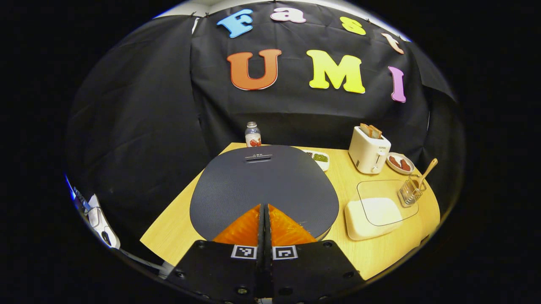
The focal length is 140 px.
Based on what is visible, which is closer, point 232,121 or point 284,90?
point 284,90

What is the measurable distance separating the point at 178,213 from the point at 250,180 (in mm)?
388

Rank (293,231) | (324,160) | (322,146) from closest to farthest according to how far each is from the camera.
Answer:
(293,231), (324,160), (322,146)

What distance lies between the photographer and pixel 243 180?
0.549 ft

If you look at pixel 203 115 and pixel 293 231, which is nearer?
pixel 293 231

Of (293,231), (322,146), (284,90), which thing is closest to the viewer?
(293,231)

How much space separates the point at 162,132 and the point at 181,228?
0.611 meters

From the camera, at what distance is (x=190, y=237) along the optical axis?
0.265 metres

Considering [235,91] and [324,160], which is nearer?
[324,160]

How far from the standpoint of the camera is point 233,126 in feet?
2.734

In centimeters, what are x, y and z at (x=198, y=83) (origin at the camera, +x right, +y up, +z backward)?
(-46.3, 52.4, -69.0)

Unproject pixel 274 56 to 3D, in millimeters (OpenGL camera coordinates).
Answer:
(35, 620, -575)

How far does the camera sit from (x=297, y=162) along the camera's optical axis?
195 millimetres

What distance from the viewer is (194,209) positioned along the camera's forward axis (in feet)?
0.413

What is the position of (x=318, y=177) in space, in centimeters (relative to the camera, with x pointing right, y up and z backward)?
(6.6, -3.6, -16.8)

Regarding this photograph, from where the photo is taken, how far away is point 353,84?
55.7 cm

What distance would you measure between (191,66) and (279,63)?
59.8cm

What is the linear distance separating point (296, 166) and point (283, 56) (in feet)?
2.445

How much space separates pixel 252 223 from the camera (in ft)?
0.331

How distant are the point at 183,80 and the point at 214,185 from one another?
0.863 metres

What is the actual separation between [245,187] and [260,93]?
2.262 feet

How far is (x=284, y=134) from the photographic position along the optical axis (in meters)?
0.796

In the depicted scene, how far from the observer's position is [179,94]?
0.620 m
